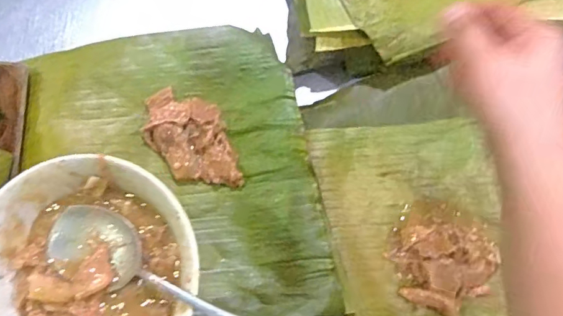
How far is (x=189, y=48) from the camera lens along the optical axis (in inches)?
19.73

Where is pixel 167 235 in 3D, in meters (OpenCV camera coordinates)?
(-0.089, 0.060, 0.342)

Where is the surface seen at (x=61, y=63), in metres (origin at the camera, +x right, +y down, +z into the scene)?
(-0.245, -0.105, 0.480)

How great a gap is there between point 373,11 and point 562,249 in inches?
11.71

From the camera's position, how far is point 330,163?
49.6 centimetres

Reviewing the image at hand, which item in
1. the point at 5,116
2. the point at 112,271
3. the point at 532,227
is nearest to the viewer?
the point at 532,227

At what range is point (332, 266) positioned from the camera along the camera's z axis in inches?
17.97

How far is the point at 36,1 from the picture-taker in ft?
1.723

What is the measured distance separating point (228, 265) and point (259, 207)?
0.068 m

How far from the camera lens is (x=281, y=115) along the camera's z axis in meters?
0.496

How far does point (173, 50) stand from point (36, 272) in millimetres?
275

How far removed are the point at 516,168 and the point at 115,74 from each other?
0.388 metres

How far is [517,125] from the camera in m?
0.304

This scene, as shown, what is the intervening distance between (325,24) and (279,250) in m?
0.238

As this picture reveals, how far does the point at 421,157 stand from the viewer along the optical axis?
520mm

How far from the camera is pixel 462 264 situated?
48.1 cm

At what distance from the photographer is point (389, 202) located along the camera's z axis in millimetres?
501

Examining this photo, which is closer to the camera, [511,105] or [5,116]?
[511,105]

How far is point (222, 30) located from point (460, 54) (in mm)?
267

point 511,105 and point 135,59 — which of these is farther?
point 135,59

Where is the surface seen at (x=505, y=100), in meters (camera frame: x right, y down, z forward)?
(0.136, -0.036, 0.308)

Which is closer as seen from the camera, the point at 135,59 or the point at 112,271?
the point at 112,271

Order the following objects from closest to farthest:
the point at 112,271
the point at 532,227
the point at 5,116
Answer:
the point at 532,227, the point at 112,271, the point at 5,116
